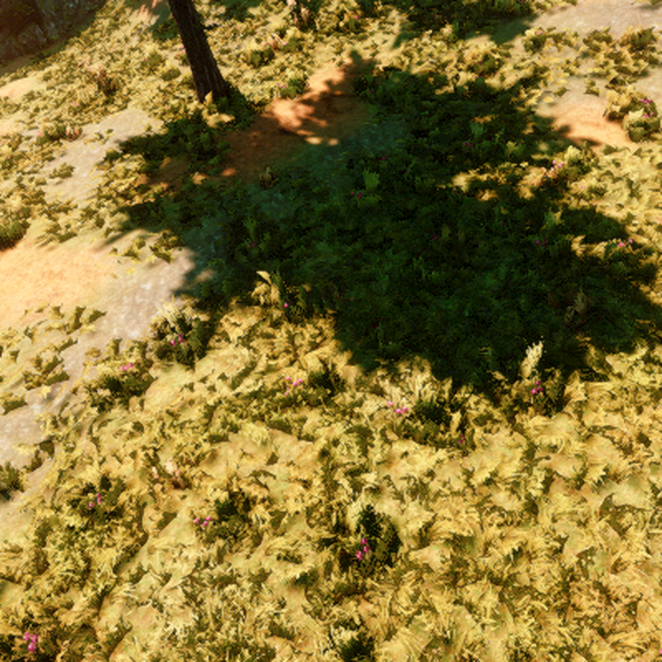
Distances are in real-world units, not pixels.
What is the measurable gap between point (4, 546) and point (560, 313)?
233 inches

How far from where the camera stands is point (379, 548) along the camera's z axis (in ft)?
13.9

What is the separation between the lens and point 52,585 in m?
4.40

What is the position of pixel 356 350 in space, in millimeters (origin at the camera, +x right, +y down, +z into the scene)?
(281, 188, 5950)

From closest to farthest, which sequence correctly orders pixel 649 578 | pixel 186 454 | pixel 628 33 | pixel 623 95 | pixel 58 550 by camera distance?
pixel 649 578
pixel 58 550
pixel 186 454
pixel 623 95
pixel 628 33

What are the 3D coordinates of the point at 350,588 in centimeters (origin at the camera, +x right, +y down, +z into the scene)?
(14, 191, 417)

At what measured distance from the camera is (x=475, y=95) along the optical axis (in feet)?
31.5

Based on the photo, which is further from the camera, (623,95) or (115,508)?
(623,95)

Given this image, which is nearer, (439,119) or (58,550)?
(58,550)

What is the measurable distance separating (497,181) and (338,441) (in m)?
4.93

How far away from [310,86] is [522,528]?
9.38 m

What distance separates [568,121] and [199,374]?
23.9ft

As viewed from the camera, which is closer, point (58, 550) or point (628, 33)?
point (58, 550)

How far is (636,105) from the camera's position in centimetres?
815

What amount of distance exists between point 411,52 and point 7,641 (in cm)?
1119

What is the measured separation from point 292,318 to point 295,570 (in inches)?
111

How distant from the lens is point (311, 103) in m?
10.2

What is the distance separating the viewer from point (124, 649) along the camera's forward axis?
4.07m

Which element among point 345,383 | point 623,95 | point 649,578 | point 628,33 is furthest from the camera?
point 628,33

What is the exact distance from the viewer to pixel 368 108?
985 cm

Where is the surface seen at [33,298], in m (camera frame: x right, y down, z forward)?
(-4.11, -0.47, 7.22)

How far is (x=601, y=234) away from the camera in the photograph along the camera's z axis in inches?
270

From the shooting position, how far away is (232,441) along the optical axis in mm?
5246
